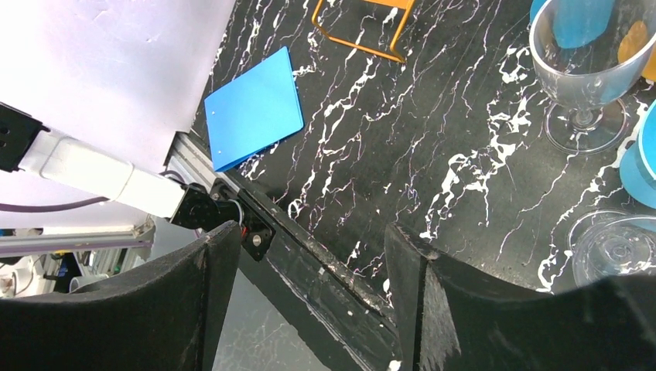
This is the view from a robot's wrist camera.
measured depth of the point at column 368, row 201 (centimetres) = 47.5
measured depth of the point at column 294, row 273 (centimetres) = 55.2
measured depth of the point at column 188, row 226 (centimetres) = 52.9
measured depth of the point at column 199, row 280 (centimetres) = 10.2
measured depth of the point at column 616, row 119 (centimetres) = 31.7
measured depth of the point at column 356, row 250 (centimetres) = 48.2
